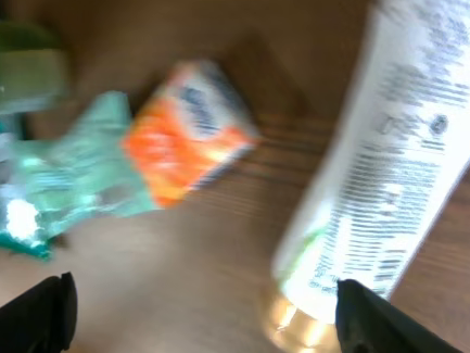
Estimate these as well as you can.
Please estimate how far the tube seen at (454, 43) lies ahead of the gripper tips along its pointing axis.
~44 mm
My fingers need to get to the packet seen at (193, 131). Left or right, up or down, forward or back, by how much each?
Left: 2 mm, up: 12 mm and forward: 106 mm
vertical offset, wrist-cam image, gripper line to the tube seen at (454, 43)
Up: 61 mm
Does aligning the hand with the tube seen at (454, 43) involve moving right?
Yes
